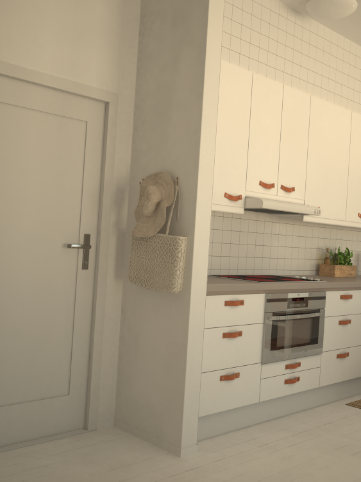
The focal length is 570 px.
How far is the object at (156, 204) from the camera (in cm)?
327.1
